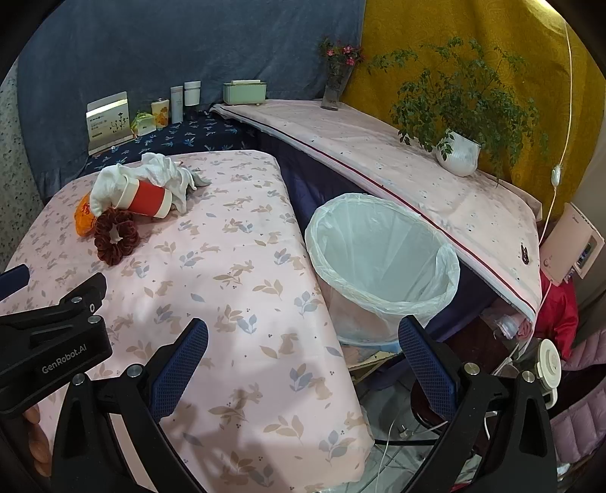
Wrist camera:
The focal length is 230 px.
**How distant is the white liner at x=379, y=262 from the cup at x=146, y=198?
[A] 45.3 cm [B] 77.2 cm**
A

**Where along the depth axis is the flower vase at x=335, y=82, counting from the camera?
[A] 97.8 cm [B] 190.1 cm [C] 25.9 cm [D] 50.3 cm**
A

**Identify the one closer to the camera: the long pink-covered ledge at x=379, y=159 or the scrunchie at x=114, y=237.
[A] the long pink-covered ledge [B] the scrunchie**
B

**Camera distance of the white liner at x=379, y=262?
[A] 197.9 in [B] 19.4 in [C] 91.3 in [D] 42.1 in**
B

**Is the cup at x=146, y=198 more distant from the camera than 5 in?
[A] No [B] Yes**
B

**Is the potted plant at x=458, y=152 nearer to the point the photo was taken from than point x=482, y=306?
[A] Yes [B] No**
B

